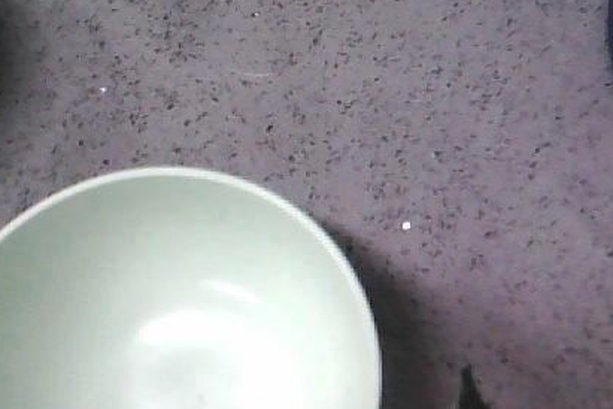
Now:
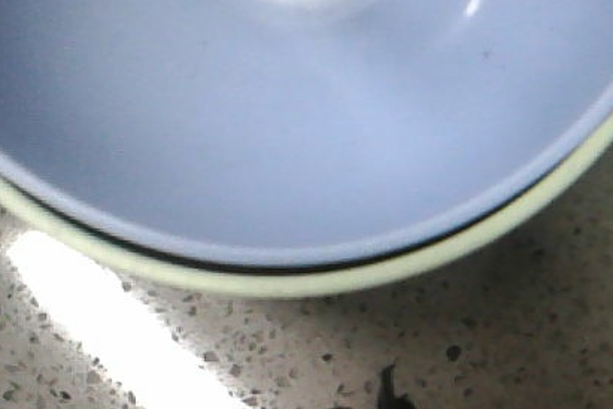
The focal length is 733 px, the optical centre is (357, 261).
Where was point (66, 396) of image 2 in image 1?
out of view
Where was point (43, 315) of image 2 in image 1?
out of view
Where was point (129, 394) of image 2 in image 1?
out of view
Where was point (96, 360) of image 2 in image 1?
out of view
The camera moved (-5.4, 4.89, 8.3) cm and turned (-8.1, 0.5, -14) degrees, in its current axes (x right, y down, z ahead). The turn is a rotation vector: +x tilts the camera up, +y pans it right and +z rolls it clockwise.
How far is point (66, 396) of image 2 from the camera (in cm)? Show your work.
Same point in image 1: out of view, so can't triangulate
Depth ≈ 16.3 cm
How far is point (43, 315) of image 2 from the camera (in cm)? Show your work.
Same point in image 1: out of view, so can't triangulate
Depth ≈ 16.6 cm
